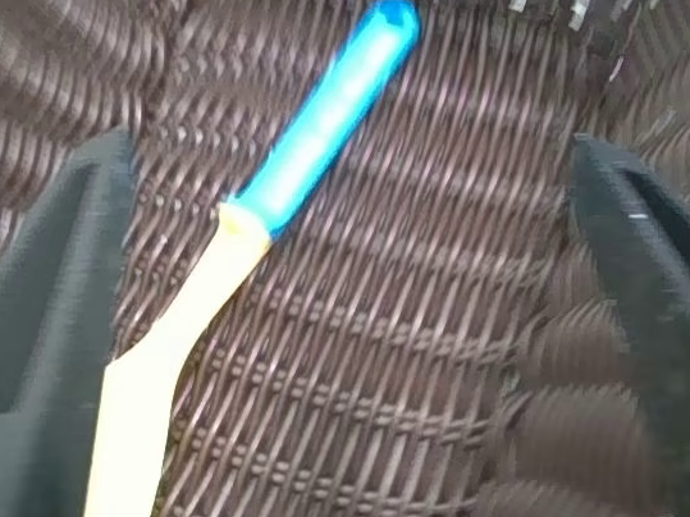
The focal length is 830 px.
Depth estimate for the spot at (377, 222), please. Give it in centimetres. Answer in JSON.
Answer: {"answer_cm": 24.5}
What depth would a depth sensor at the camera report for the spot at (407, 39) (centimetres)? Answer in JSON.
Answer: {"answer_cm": 24.8}
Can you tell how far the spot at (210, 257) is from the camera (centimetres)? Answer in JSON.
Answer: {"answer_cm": 23.7}
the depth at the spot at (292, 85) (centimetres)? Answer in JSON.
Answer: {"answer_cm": 25.7}
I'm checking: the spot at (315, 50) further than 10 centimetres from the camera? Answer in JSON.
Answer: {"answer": true}
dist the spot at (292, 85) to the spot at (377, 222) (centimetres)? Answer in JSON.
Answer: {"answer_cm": 5.2}
